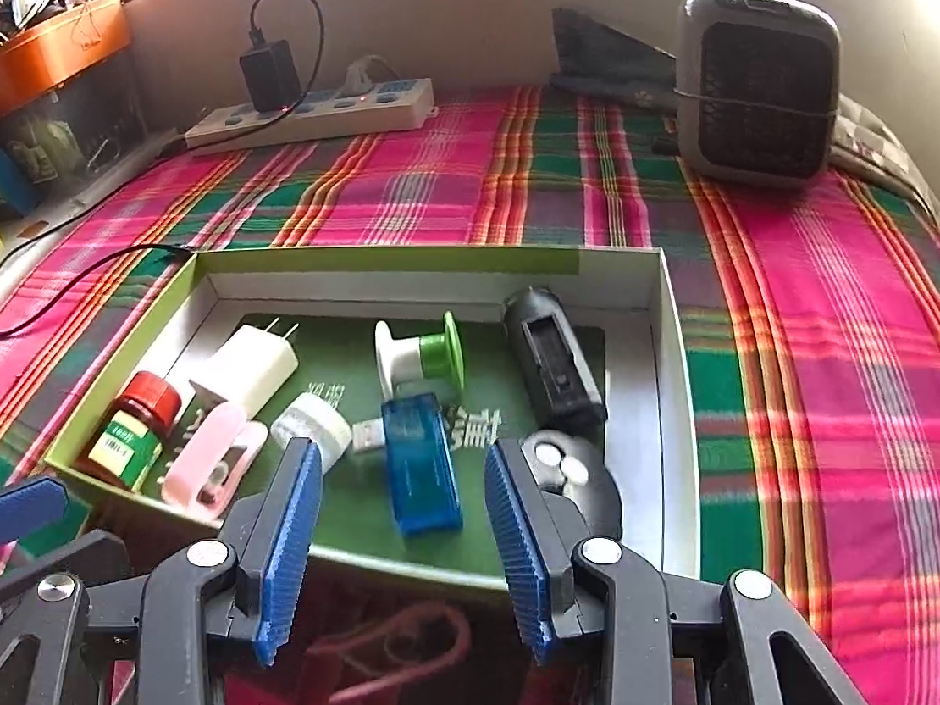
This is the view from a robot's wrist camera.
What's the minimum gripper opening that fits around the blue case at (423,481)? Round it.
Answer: 2 centimeters
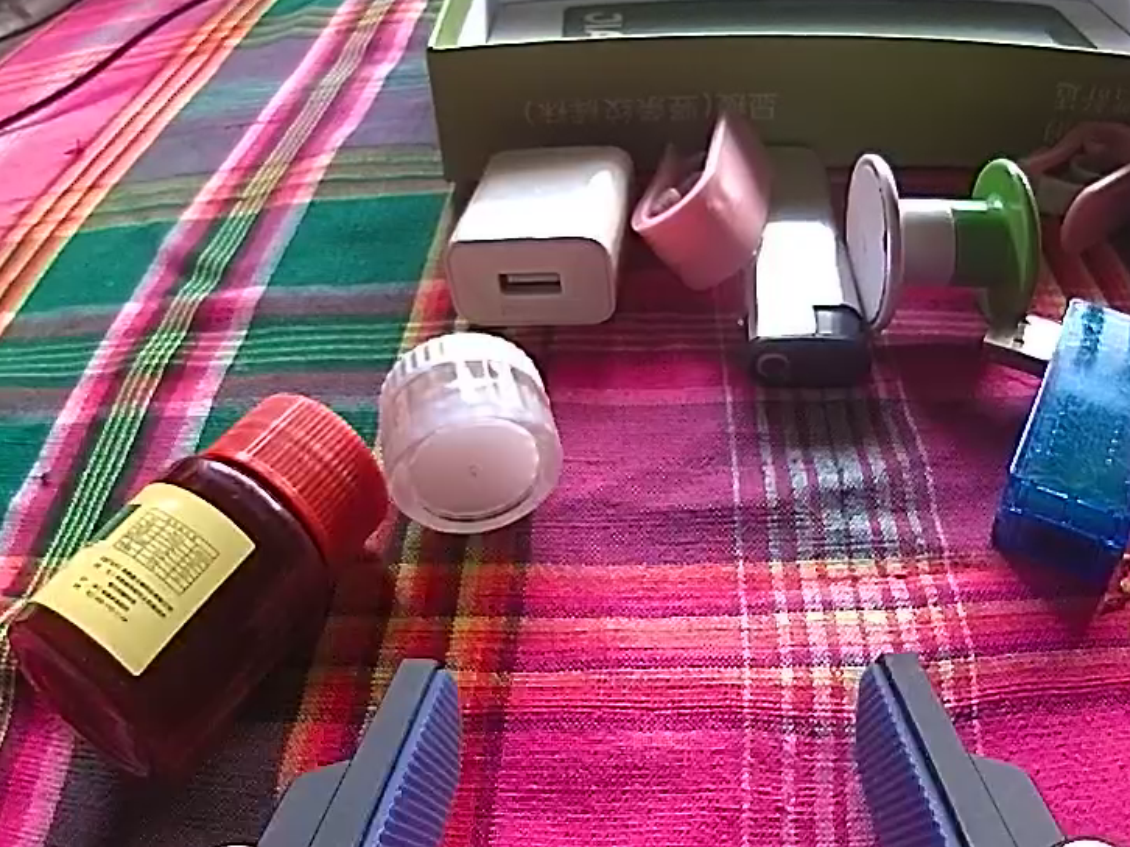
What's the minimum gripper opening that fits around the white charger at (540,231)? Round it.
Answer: 3 centimeters
